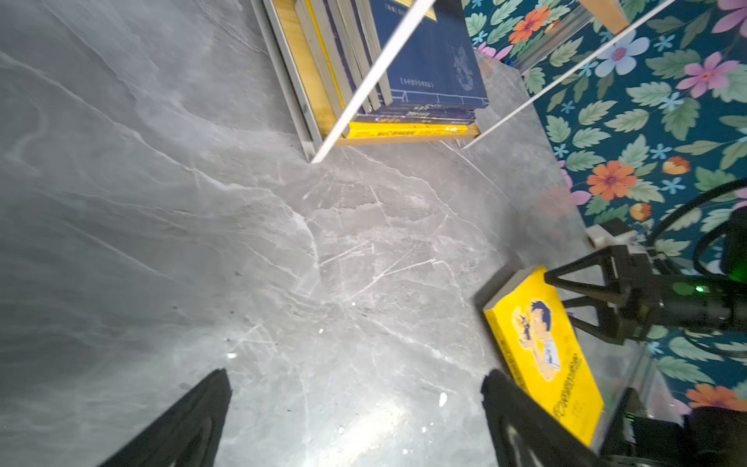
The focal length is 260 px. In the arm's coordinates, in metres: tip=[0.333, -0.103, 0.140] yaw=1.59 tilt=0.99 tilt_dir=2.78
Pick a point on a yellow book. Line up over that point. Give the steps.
Yellow book: at (525, 312)
Spot straight below the gripper: (270, 375)
Error right in the picture ≈ 0.323 m
Error up in the picture ≈ 0.064 m
Picture right, in the arm's axes = (cos(yaw), sin(yaw)) = (cos(1.59), sin(1.59)) = (-0.019, 1.000)
Picture up, in the arm's axes = (-sin(yaw), cos(yaw)) = (-1.000, -0.019)
Move = error right × picture right + error up × picture up = 0.323 × (-0.019, 1.000) + 0.064 × (-1.000, -0.019) = (-0.070, 0.322) m
Target = tip + move = (0.333, -0.103) + (-0.070, 0.322) = (0.263, 0.219) m
Length of the move = √((-0.070)² + 0.322²) = 0.330 m
Lined up to begin with (within 0.02 m)? 0.330 ≥ 0.02, so no
